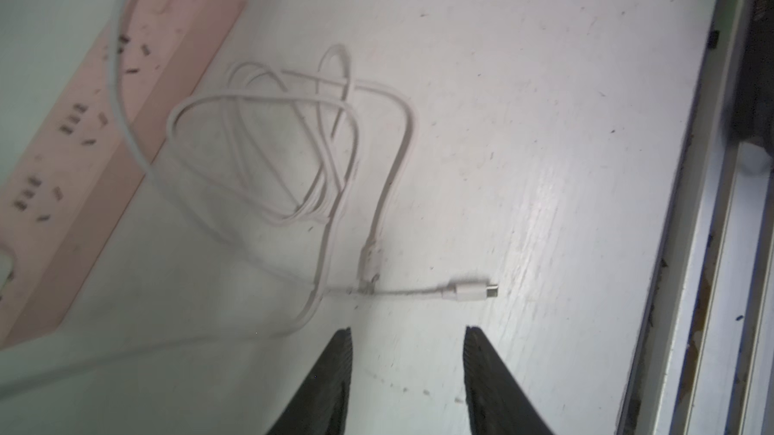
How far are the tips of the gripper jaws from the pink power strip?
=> About 0.191 m
